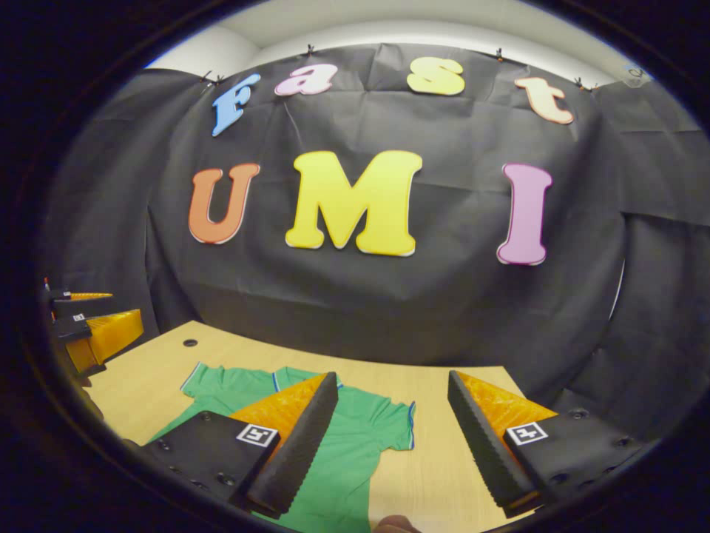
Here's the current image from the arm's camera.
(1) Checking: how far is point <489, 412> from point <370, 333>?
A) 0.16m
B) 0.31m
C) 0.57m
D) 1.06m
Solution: C
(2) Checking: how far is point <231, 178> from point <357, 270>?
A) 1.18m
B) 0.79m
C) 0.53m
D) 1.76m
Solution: C
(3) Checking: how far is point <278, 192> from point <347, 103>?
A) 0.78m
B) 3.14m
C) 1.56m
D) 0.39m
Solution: D
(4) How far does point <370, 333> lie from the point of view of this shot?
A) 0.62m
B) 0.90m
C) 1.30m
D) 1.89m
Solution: A
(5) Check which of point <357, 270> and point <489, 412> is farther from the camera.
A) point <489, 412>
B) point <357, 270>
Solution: B
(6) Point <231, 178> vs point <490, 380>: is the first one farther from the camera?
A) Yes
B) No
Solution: A
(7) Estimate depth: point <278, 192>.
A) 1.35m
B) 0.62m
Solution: B
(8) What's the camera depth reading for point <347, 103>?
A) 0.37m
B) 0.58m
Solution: B
